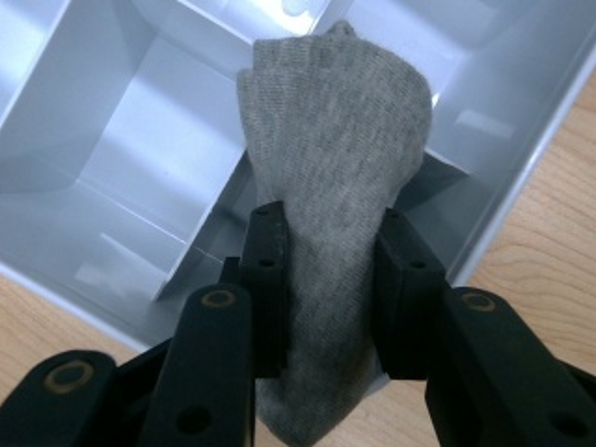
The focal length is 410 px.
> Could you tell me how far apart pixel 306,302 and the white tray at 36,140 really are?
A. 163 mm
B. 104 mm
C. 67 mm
B.
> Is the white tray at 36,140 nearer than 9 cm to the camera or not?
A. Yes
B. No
B.
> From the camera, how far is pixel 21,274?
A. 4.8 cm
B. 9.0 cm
B.
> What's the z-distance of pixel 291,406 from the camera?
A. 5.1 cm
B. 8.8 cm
B.
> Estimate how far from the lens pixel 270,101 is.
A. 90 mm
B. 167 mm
A.
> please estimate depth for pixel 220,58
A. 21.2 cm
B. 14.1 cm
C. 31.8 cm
B.
